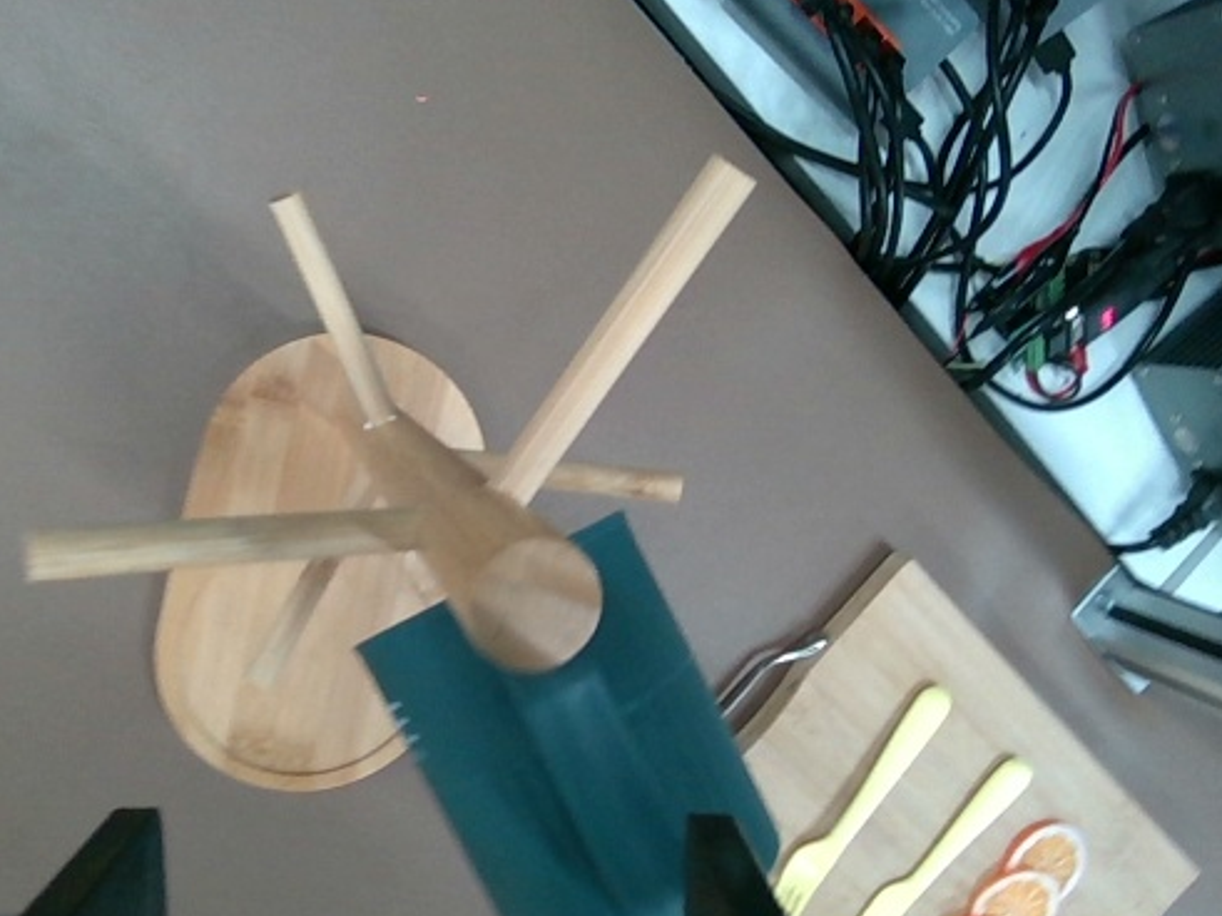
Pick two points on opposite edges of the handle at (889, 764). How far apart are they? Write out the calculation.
True size ≈ 10.5 cm
Opposite edges: (831, 846), (943, 690)
Apparent size = √((943 − 831)² + (846 − 690)²) = 192 px
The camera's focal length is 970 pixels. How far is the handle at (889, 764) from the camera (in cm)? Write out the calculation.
Depth = focal length × true size ÷ apparent size = 970 × 10.5 ÷ 192 = 53.0 cm
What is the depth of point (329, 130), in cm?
41.2
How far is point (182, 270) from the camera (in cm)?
41.1
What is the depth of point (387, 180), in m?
0.422
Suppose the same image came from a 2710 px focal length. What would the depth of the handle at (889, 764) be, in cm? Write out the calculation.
Depth = focal length × true size ÷ apparent size = 2710 × 10.5 ÷ 192 = 148.2 cm
